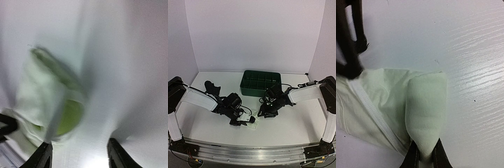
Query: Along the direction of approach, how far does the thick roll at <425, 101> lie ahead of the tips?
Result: 0.6 in.
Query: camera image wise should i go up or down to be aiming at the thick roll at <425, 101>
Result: Up.
